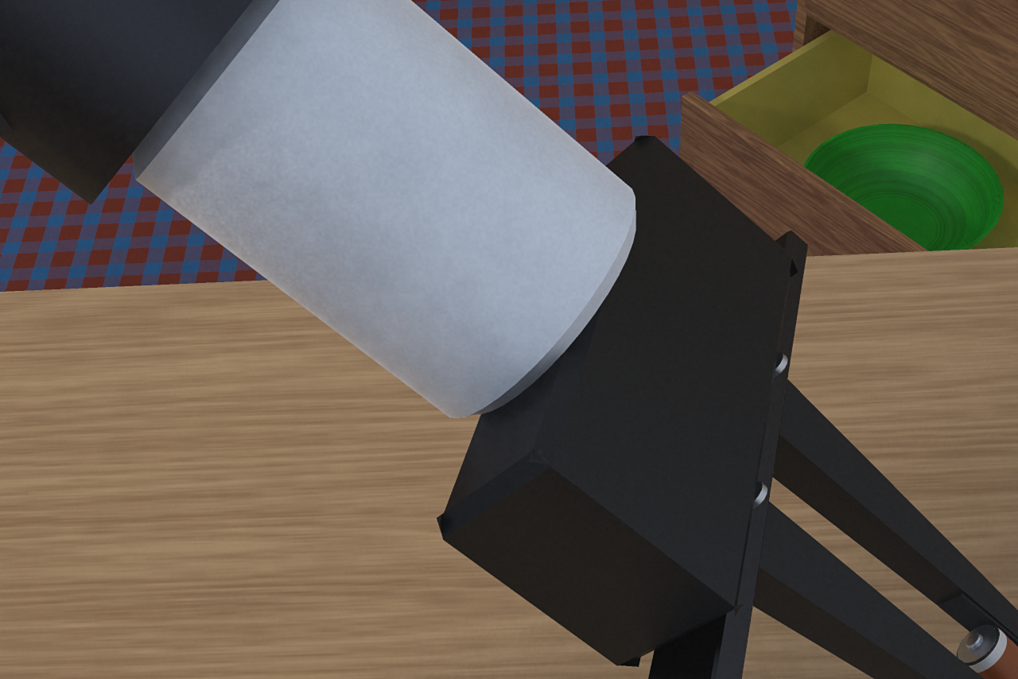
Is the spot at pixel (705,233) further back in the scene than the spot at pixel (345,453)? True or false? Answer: False
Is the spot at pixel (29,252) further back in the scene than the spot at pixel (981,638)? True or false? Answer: True
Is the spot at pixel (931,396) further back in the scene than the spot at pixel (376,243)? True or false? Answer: True
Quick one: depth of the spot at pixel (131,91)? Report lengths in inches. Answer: The camera is 8.0 inches from the spot at pixel (131,91).
